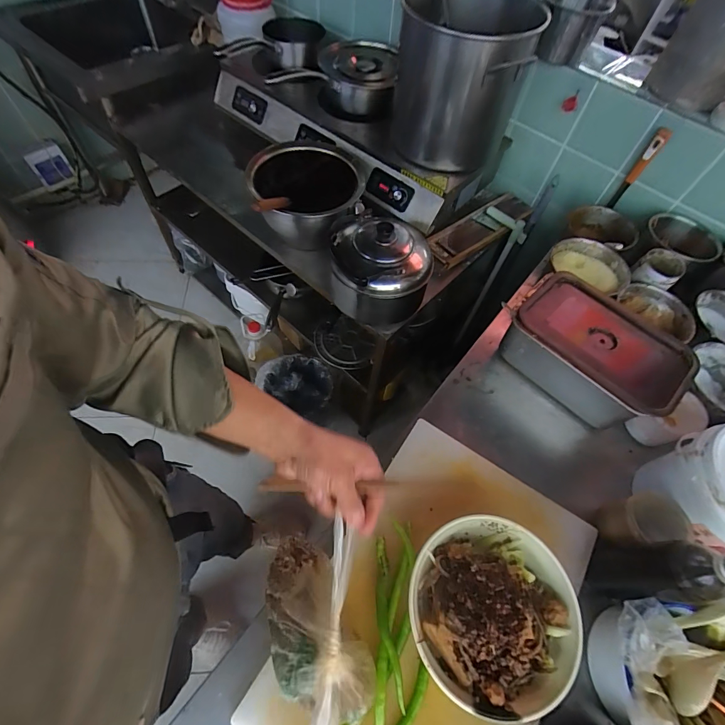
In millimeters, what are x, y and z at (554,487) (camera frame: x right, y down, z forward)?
(343, 223, 682)

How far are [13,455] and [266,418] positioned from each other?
0.222m

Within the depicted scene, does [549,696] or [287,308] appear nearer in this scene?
[549,696]

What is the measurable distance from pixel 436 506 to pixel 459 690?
25.6cm

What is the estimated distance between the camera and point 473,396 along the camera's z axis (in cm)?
72.7

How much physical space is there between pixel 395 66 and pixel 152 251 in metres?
1.553

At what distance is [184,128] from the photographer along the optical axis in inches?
46.23

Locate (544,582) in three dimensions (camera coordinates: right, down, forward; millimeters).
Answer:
(242, 292, 508)

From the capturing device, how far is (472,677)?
1.451 feet

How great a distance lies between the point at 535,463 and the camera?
0.693 m

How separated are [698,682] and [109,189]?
2.567m

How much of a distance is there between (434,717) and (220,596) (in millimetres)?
825

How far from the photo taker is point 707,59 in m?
0.677

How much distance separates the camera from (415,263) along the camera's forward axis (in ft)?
2.639

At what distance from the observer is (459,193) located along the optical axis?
3.075 ft

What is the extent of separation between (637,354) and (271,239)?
857 mm

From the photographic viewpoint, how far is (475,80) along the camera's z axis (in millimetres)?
732

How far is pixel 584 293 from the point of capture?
692mm

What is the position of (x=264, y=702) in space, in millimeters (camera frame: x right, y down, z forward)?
(-125, 433, 487)

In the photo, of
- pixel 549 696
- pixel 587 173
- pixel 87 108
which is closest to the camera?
pixel 549 696

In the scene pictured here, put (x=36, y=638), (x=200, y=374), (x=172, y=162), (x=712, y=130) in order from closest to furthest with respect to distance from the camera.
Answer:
(x=36, y=638), (x=200, y=374), (x=712, y=130), (x=172, y=162)

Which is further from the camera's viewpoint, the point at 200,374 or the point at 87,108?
the point at 87,108

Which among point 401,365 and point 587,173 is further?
point 401,365
